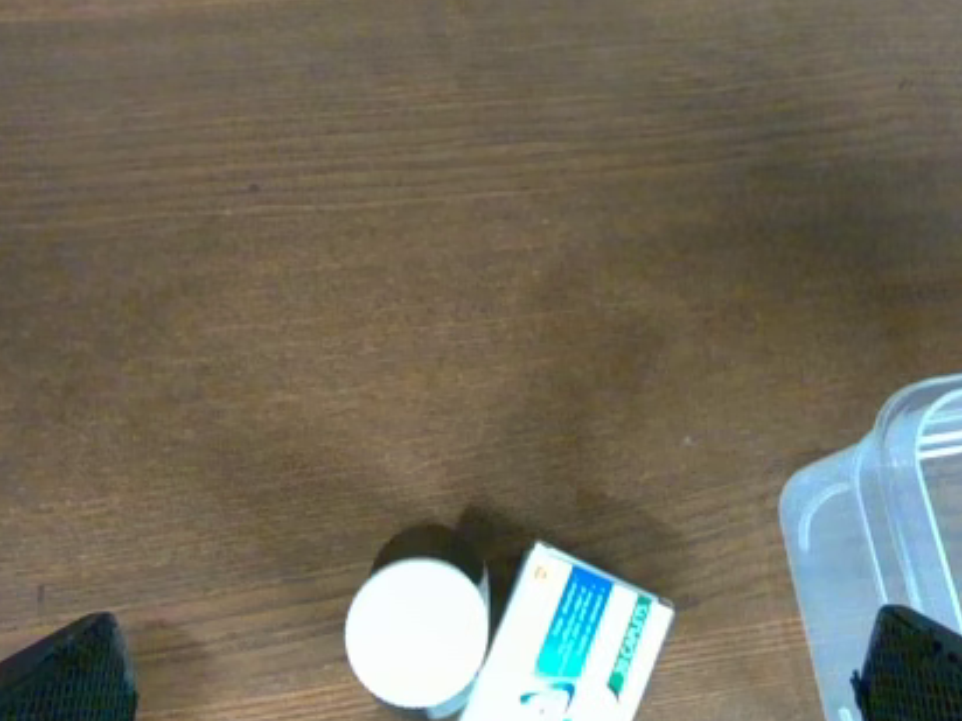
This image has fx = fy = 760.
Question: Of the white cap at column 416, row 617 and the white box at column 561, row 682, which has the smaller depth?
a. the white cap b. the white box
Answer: a

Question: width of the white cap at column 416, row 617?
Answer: 2.9 cm.

